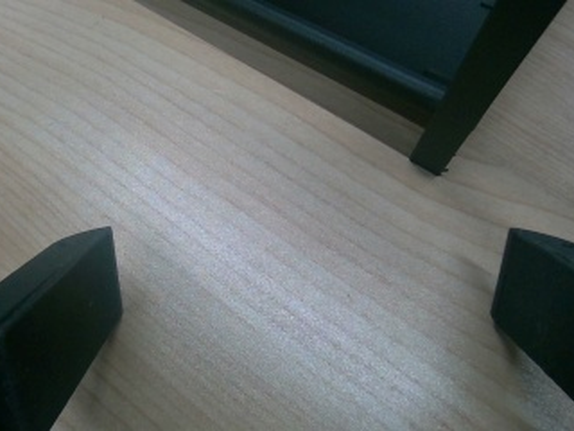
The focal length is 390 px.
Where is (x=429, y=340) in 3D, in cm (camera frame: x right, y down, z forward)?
(4.0, 3.5, 11.1)

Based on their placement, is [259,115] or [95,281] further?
[259,115]

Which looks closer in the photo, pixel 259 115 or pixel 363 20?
pixel 259 115

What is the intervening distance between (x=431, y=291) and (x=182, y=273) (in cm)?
7.5

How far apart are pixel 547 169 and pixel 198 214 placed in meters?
0.121

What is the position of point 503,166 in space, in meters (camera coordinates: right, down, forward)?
(0.076, -0.017, 0.139)

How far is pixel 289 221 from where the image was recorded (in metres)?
0.127

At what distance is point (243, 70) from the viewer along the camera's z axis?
15.8 cm

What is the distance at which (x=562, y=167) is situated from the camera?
0.139 meters

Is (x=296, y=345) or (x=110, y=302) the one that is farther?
(x=296, y=345)

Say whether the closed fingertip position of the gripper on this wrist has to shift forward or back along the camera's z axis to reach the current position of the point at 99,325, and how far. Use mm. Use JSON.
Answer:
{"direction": "back", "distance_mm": 32}

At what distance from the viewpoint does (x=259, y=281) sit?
0.118 m

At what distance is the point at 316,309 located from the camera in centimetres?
11.4

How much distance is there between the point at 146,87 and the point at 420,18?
0.119 meters

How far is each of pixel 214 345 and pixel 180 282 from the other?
22 millimetres

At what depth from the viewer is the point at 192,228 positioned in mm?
125

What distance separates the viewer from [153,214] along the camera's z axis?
127 millimetres

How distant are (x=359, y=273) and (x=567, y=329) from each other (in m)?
0.055

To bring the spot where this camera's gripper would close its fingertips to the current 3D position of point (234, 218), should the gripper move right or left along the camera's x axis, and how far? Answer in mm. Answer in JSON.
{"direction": "left", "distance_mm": 21}

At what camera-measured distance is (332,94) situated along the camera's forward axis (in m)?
0.153

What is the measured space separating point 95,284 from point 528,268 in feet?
0.293

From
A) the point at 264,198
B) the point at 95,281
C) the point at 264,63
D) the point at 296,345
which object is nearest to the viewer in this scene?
the point at 95,281

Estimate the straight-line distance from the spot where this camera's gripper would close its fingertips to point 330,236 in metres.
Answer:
0.016

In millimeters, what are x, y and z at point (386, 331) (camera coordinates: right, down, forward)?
(28, 33, 112)

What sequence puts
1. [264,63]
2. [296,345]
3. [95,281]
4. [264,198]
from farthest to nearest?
[264,63], [264,198], [296,345], [95,281]

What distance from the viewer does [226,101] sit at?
15.0cm

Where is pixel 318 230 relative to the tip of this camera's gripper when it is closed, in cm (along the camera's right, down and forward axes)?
(0.6, -0.2, 1.3)
